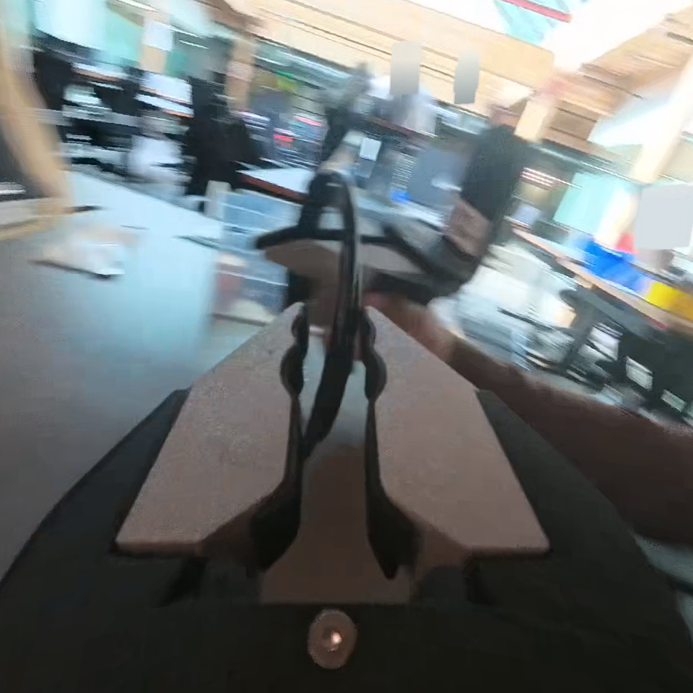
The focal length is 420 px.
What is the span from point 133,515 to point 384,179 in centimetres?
234.9

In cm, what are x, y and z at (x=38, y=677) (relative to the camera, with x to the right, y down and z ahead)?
(-3.7, 4.0, 4.9)

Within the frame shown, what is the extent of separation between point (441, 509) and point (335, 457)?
0.243 meters

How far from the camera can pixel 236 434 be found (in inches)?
3.24

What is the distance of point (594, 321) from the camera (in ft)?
9.424

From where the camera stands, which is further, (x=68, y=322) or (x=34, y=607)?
(x=68, y=322)

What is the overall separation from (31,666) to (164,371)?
11.68 inches

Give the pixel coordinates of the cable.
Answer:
[350,229]

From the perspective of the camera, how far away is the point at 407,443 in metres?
0.082

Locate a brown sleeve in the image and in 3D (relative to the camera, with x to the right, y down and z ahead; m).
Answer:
(646, 469), at (0.267, 0.111, 0.379)

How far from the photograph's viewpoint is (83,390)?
0.278 metres

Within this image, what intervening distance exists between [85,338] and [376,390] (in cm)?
31.7

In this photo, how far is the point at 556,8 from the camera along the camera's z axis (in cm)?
474.9

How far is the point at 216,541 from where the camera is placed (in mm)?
64

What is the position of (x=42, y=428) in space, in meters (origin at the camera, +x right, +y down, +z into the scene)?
(-0.178, 0.048, 0.240)

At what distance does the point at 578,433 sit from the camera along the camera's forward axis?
38.8 cm

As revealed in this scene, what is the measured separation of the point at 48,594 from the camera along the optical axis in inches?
2.22
